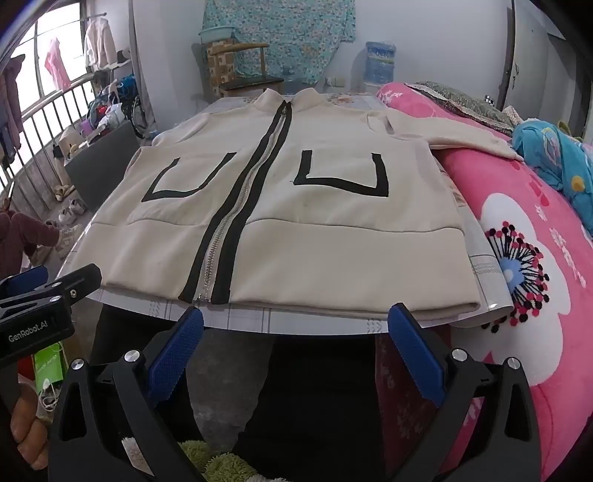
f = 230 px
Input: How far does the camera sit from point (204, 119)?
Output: Roughly 44.5 cm from the viewpoint.
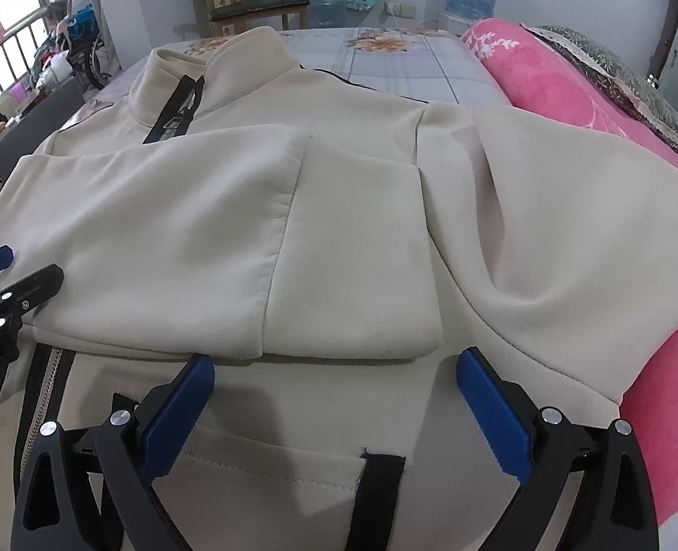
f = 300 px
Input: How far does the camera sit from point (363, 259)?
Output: Roughly 11.4 cm from the viewpoint.
